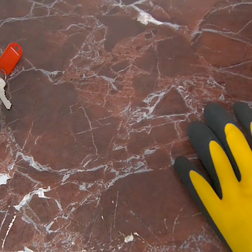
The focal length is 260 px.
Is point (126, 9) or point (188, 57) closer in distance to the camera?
point (188, 57)

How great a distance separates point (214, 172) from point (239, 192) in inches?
1.09

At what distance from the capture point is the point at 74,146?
0.303m

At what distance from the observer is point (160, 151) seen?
0.301 metres

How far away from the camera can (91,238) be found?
0.256 meters

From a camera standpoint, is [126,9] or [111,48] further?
[126,9]

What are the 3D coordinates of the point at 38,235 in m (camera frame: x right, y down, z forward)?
(-0.092, 0.106, 0.257)

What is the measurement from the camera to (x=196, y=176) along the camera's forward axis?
26.3 cm

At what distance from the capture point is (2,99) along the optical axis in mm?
332

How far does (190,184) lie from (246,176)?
0.052 meters

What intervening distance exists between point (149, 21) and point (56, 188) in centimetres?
26.5

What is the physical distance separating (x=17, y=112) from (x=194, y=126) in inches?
8.67

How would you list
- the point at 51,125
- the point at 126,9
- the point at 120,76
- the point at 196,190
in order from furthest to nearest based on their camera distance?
1. the point at 126,9
2. the point at 120,76
3. the point at 51,125
4. the point at 196,190

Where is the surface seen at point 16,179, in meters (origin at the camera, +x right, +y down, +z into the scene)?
(-0.127, 0.058, 0.284)

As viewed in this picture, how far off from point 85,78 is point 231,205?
0.225 meters

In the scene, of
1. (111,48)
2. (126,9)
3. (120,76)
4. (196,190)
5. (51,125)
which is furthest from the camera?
(126,9)

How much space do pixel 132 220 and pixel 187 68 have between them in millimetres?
198

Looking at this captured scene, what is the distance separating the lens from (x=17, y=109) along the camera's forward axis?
328 mm

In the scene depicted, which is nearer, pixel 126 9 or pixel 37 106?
pixel 37 106

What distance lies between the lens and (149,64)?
35.8 centimetres

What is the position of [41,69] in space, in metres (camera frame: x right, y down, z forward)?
(-0.121, -0.073, 0.358)

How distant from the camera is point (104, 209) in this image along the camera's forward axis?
27.0 centimetres

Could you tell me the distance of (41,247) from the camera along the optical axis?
252mm
